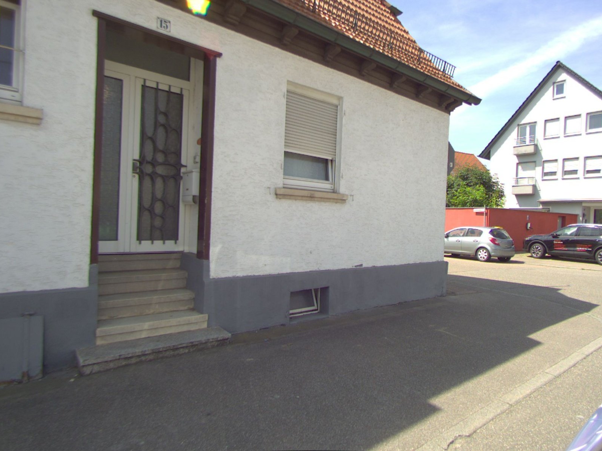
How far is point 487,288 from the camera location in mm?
8318

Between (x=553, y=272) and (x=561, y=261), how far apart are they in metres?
5.51

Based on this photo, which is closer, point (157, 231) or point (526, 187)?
point (157, 231)

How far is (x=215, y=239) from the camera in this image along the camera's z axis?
435 centimetres

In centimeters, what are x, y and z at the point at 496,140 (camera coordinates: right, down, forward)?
(1505, -631, 2828)

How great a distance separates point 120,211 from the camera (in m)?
4.41

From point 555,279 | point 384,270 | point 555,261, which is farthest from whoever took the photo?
point 555,261

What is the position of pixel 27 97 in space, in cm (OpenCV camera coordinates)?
(-235, -106, 326)

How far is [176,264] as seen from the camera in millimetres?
4829

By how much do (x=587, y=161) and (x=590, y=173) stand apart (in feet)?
2.39

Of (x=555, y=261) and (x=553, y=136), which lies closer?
(x=555, y=261)

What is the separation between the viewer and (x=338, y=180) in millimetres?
5575

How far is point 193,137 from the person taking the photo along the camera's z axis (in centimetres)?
484

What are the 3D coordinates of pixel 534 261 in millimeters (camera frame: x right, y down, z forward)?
(9934, 1457, 15652)

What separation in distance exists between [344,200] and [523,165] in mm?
26735

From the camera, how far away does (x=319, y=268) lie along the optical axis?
5297 millimetres

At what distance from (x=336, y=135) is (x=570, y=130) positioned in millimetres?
26275

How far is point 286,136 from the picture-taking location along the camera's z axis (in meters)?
5.00

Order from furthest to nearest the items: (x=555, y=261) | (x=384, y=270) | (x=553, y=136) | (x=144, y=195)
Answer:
(x=553, y=136)
(x=555, y=261)
(x=384, y=270)
(x=144, y=195)

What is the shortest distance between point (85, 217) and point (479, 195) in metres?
19.9

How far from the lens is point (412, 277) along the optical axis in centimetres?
650

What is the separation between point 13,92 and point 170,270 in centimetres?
234

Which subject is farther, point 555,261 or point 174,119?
point 555,261
